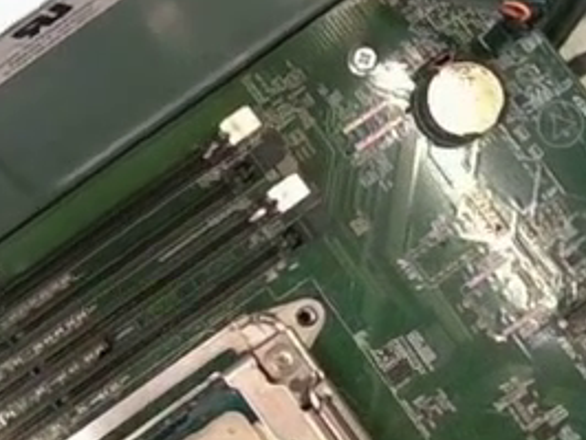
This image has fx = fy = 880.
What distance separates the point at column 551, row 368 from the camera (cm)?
24.1 centimetres

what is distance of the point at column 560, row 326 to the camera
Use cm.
24.3 centimetres

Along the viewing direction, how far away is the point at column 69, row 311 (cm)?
22.3 centimetres

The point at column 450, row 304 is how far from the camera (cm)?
23.9 centimetres

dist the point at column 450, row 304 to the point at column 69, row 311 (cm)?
10.0 centimetres

